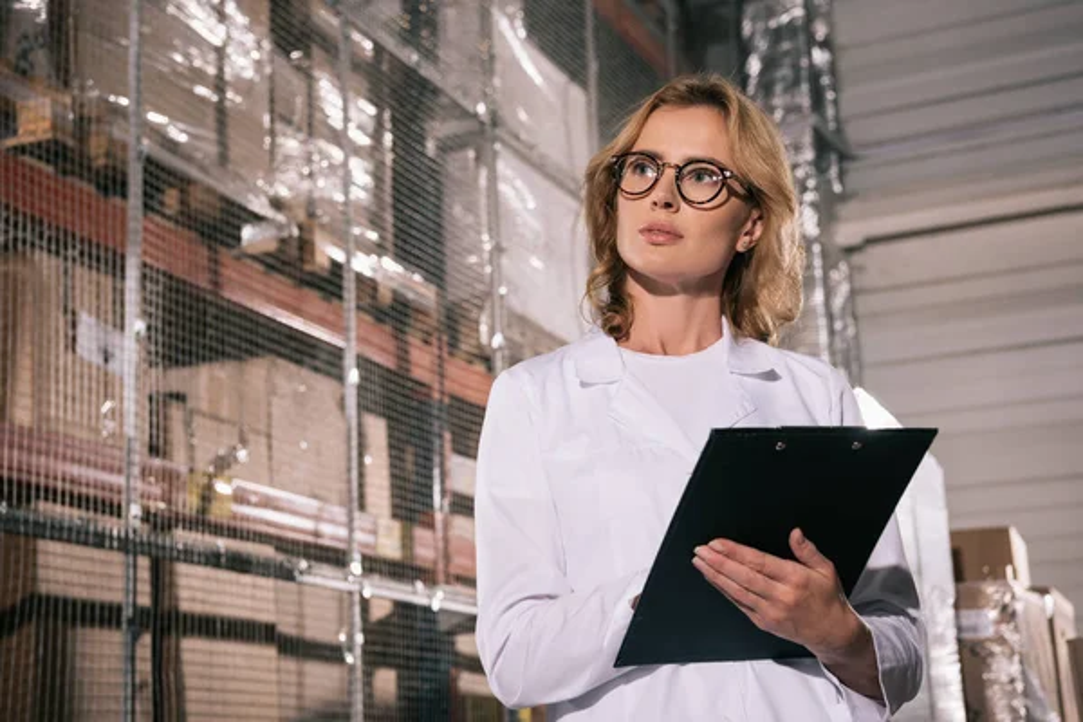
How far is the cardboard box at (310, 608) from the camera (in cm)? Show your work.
Edge pixels: (276, 612), (346, 612)
Physical span ≈ 22.2 cm
Span in pixels = 346 - 276 = 70 px
Focal length ≈ 1360 px
Distance from the camera = focal length · physical span / span in pixels = 1360 · 22.2 / 70 = 431.3 cm
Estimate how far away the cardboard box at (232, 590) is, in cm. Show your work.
Edge pixels: (177, 585), (277, 600)
Physical span ≈ 28.7 cm
Span in pixels = √((277 - 177)² + (600 - 585)²) = 101 px
Distance from the camera = focal length · physical span / span in pixels = 1360 · 28.7 / 101 = 386.5 cm
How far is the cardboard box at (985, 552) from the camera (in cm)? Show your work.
Edge pixels: (952, 555), (1028, 555)
Physical span ≈ 22.8 cm
Span in pixels = 1028 - 952 = 76 px
Distance from the camera = focal length · physical span / span in pixels = 1360 · 22.8 / 76 = 408.0 cm
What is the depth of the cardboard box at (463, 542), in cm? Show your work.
Edge pixels: (460, 515), (463, 577)
Physical span ≈ 22.9 cm
Span in pixels = √((463 - 460)² + (577 - 515)²) = 62 px
Distance from the camera = focal length · physical span / span in pixels = 1360 · 22.9 / 62 = 502.3 cm
